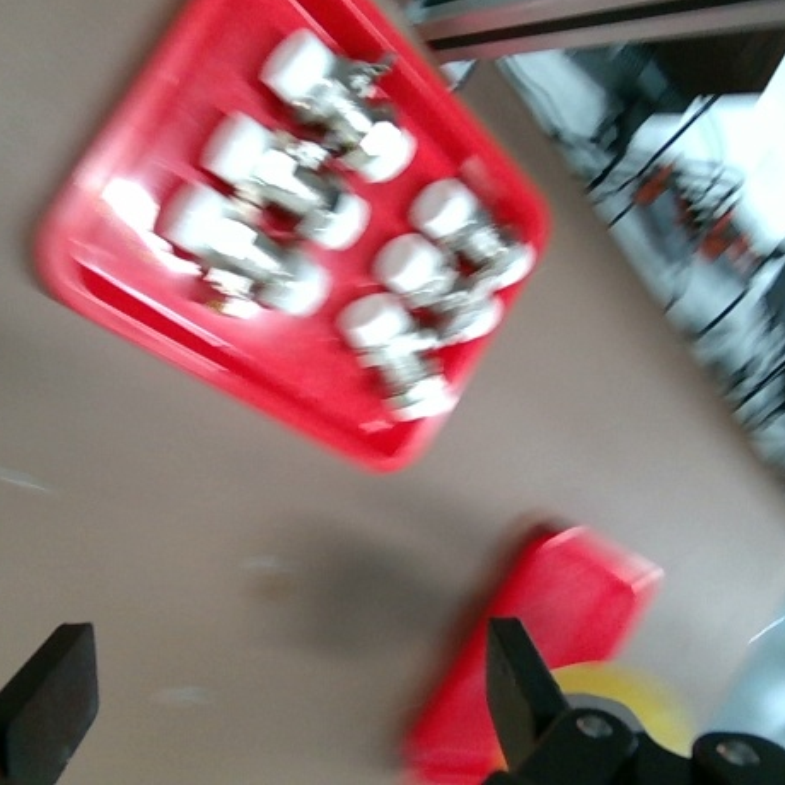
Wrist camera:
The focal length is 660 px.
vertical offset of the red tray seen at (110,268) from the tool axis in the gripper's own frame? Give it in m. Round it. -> up by 0.11 m
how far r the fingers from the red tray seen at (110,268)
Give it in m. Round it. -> 0.31 m
